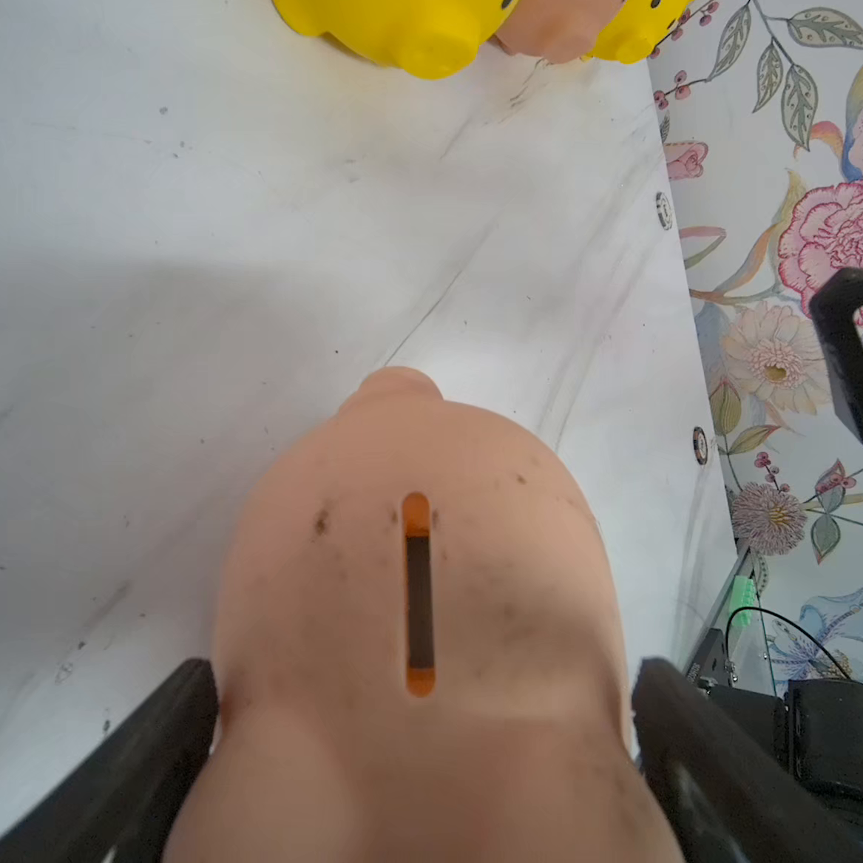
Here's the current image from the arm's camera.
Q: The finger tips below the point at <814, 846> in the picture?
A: No.
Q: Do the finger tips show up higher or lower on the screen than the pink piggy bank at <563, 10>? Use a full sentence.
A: The finger tips are lower in the photo.
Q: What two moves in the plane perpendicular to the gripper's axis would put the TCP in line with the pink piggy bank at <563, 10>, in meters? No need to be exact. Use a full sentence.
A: To center the pink piggy bank at <563, 10> on the tool axis, the gripper moves 0.07 m right and 0.15 m up.
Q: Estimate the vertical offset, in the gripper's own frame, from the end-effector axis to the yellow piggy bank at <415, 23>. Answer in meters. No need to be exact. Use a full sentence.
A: The up/down move of the end effector in its own frame that lines it up with the yellow piggy bank at <415, 23> is 0.12 m up.
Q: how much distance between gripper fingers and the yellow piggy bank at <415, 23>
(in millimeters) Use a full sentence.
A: The distance from the fingertips to the yellow piggy bank at <415, 23> is 199 mm.
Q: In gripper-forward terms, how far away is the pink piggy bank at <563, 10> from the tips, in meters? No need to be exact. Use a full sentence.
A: The forward offset of the pink piggy bank at <563, 10> from the gripper's fingertips along the approach axis is 0.27 m.
